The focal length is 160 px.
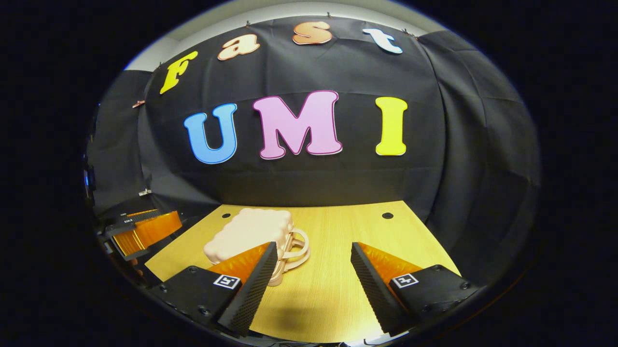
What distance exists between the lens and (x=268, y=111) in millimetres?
574

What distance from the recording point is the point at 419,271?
6.4cm

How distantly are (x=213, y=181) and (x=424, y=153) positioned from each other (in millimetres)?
1139

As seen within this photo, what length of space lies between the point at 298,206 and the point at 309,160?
298mm

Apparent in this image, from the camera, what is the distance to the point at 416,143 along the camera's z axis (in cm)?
60.7

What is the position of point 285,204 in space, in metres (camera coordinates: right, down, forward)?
(-0.129, 0.158, 0.815)

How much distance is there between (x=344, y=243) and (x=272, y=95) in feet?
2.37

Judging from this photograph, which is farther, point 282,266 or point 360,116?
point 360,116

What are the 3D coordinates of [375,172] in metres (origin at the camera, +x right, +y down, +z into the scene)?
(0.313, -0.029, 0.683)

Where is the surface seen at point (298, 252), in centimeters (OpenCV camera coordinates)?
(-3.2, 24.8, 41.0)

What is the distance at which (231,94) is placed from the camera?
21.19 inches

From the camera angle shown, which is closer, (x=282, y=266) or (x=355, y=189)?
(x=282, y=266)

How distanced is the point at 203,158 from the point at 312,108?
0.60 m

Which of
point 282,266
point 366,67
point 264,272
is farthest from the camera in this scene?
point 366,67

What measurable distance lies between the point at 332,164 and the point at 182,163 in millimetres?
846

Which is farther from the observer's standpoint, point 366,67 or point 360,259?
point 366,67

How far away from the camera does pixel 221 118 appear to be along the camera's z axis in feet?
1.90

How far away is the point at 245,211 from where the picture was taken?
1.827ft

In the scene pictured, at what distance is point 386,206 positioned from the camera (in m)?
0.72

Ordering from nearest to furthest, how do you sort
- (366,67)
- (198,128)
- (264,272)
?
(264,272)
(366,67)
(198,128)

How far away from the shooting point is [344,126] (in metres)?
0.60

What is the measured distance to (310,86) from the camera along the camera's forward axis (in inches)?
20.99

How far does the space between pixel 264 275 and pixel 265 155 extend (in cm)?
62.5
